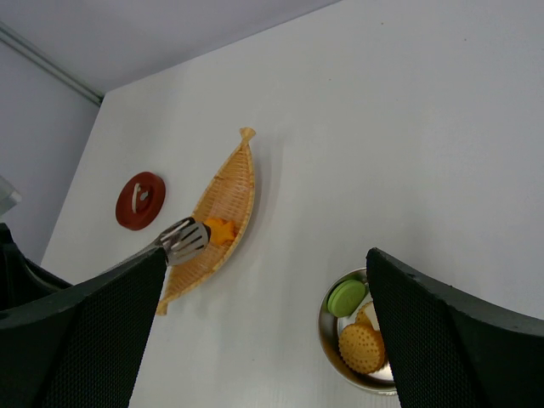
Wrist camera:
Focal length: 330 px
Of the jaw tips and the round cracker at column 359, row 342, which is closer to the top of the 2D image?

the jaw tips

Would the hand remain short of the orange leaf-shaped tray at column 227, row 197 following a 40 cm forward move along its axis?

no

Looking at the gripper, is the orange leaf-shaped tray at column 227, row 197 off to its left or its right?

left

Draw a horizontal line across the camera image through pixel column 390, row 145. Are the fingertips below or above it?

below

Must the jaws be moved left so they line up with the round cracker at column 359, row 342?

no

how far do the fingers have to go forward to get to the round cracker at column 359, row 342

2.4 cm

